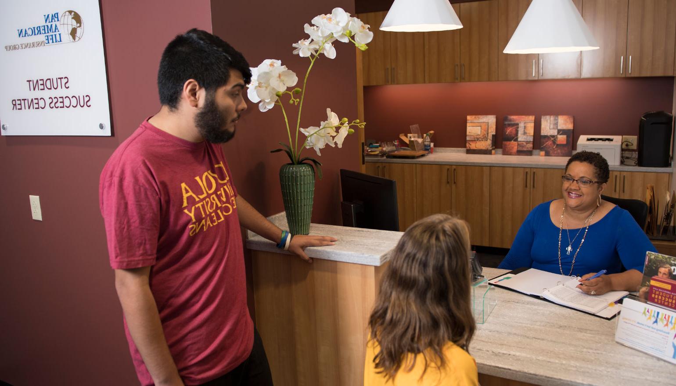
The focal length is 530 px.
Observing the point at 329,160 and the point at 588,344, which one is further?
the point at 329,160

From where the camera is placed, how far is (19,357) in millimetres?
2820

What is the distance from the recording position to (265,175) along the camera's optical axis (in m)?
2.23

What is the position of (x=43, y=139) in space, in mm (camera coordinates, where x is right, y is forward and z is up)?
(-1334, 2412, 244)

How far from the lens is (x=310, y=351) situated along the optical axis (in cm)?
204

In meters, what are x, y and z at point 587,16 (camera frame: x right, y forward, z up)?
(2.21, 4.71, 1.57)

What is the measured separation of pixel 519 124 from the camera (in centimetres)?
544

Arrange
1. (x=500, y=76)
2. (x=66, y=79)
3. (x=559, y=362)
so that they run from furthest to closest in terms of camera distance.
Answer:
(x=500, y=76) → (x=66, y=79) → (x=559, y=362)

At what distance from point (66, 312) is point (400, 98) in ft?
14.4

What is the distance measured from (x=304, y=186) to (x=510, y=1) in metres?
3.87

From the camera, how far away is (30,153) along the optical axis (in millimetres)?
2471

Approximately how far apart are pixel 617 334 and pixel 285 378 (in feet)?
4.04

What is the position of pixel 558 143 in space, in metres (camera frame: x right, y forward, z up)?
(2.18, 5.26, 0.49)

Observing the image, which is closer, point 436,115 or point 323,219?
point 323,219

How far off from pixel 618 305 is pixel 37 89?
2.56m

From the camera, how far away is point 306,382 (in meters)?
2.09

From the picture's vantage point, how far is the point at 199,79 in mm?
1420

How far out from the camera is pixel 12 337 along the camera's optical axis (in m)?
2.81

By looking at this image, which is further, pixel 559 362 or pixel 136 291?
pixel 559 362

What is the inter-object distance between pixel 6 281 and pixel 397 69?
163 inches

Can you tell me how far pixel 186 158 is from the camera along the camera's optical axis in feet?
4.89

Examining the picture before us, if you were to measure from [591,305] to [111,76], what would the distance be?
2.08m

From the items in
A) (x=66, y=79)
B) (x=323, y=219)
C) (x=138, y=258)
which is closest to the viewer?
(x=138, y=258)
